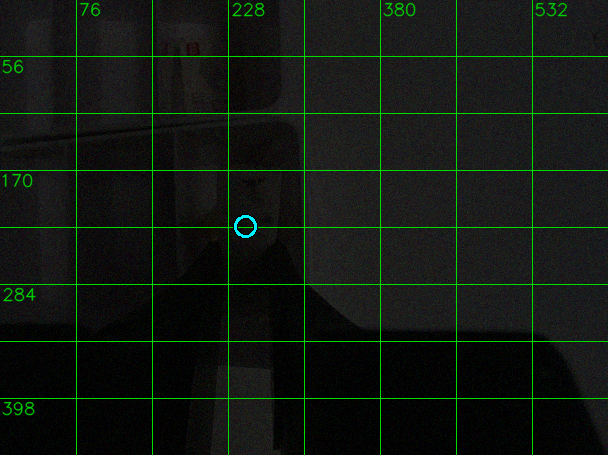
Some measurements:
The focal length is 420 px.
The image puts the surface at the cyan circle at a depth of 137 millimetres.
